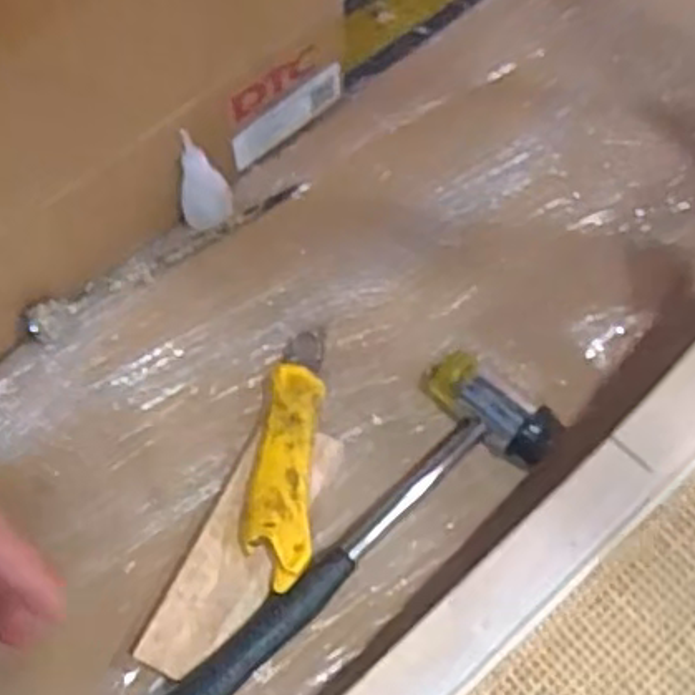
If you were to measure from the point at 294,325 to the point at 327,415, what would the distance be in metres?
0.069

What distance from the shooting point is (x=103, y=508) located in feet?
1.923

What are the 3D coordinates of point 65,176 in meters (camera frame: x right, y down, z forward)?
(-0.170, -0.102, 0.595)

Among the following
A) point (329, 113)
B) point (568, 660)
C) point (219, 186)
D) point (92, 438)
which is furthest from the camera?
point (329, 113)

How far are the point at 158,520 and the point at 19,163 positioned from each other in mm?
222

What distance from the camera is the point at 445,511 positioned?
58.7cm

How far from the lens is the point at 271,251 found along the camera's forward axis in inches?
26.65

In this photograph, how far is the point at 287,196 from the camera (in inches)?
27.67

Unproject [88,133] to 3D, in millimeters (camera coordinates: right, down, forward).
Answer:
(-154, -127, 590)

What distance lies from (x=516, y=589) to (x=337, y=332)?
8.40 inches

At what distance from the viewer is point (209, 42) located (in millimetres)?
613

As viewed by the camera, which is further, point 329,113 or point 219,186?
point 329,113

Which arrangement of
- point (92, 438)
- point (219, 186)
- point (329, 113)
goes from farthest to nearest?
point (329, 113)
point (219, 186)
point (92, 438)

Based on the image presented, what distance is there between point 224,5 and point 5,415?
0.282 m

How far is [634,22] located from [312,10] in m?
0.265

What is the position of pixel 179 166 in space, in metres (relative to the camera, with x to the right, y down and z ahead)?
(-0.110, -0.118, 0.651)

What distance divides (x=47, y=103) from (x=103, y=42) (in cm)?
4.6

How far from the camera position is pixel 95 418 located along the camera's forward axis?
0.610 meters

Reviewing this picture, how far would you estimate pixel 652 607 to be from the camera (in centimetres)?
49.8

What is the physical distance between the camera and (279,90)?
67.8cm

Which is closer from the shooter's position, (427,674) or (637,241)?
(427,674)

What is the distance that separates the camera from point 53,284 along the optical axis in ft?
2.075

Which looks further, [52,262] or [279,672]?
[52,262]
